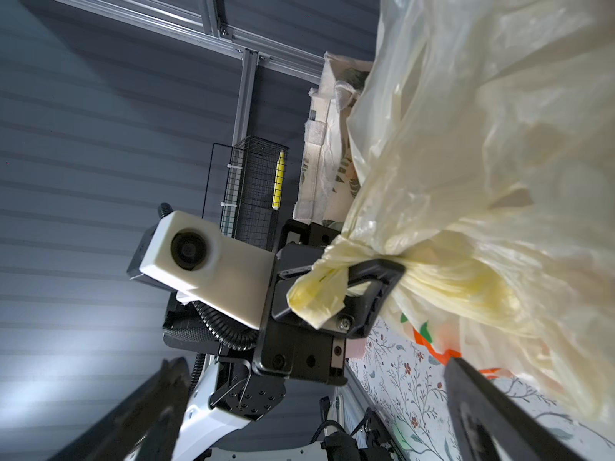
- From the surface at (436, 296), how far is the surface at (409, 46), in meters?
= 0.101
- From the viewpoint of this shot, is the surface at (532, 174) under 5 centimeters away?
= nope
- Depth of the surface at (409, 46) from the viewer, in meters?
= 0.098
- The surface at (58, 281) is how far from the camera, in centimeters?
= 60.5
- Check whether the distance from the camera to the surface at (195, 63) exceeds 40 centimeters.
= yep
